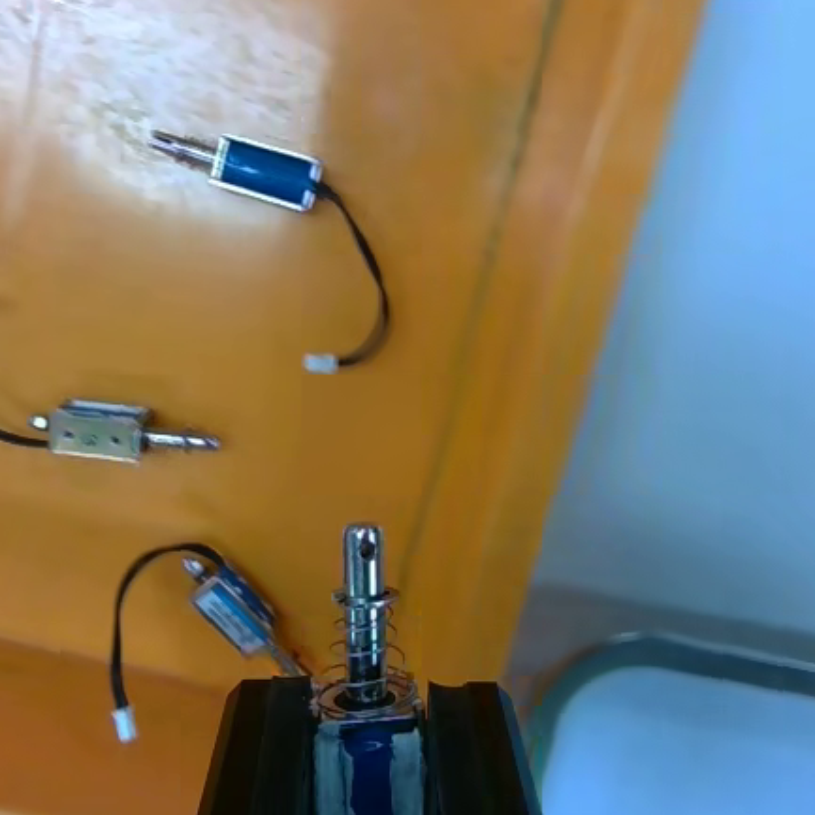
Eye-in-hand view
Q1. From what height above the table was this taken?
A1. ~24.2 cm

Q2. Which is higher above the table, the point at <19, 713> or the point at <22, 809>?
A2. The point at <22, 809>

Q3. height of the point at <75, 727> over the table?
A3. ~3.1 cm

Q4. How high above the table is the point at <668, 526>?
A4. ~0.0 cm

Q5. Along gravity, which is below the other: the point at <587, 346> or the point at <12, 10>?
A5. The point at <12, 10>

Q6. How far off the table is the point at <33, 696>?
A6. ~2.1 cm

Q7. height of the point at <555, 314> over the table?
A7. ~6.7 cm

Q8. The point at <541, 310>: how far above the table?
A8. ~6.5 cm

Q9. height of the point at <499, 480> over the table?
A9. ~6.6 cm

